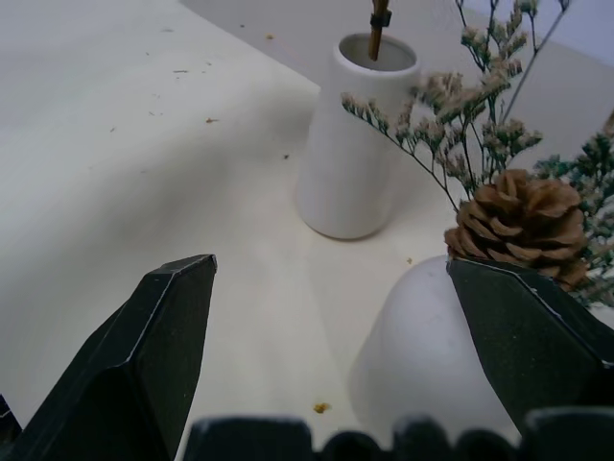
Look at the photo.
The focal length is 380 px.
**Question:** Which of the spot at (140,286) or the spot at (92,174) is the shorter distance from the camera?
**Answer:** spot at (140,286)

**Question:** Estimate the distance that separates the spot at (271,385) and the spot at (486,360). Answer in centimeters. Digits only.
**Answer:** 17.4

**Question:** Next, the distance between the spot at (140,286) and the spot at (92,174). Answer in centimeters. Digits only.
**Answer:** 30.9

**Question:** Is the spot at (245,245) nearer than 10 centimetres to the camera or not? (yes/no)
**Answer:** No.

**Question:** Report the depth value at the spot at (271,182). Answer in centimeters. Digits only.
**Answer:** 35.0

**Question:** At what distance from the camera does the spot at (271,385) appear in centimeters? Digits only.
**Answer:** 23.5

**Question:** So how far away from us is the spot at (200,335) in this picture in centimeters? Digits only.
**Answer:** 8.9

